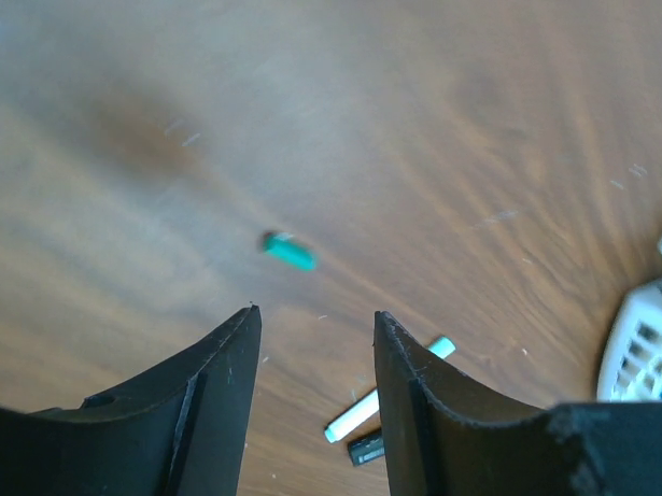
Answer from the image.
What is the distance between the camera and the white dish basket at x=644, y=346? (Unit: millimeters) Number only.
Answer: 386
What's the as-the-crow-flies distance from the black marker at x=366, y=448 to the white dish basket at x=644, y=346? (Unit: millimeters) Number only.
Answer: 279
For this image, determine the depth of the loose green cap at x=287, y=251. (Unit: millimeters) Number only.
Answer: 241
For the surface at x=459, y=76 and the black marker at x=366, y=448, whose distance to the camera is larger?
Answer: black marker at x=366, y=448
